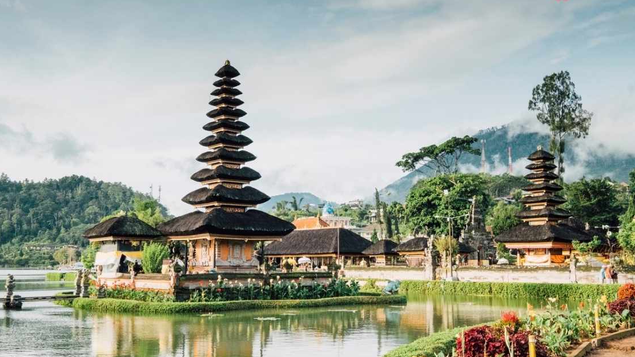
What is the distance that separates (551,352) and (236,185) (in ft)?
94.3

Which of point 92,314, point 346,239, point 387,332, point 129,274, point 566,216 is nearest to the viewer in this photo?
point 387,332

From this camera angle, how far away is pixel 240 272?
36.4 m

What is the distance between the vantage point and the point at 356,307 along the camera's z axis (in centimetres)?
3024

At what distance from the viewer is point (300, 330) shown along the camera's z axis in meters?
20.9

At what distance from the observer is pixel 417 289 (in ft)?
141

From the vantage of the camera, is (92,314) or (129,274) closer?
(92,314)

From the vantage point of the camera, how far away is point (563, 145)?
66079mm

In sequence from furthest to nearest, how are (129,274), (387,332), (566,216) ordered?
(566,216), (129,274), (387,332)

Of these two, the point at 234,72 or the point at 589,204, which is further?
the point at 589,204

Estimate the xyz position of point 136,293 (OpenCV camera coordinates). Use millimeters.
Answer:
(-8777, 5575, 30002)

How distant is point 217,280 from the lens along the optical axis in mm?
29499

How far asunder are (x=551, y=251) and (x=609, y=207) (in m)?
23.5

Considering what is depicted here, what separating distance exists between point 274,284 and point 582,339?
17.6 m

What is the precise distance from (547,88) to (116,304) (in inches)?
2086

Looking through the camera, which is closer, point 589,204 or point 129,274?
point 129,274

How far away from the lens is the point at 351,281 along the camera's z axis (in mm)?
35065

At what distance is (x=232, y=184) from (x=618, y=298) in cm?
2537

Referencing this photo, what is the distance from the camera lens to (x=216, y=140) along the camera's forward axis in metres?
40.5

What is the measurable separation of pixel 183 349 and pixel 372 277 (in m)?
34.3

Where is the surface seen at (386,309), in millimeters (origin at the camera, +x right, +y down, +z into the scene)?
(3270, 6189, 28938)

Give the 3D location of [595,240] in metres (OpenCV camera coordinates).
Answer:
(18.85, 4.22, 41.33)

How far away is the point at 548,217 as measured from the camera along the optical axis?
4939 centimetres
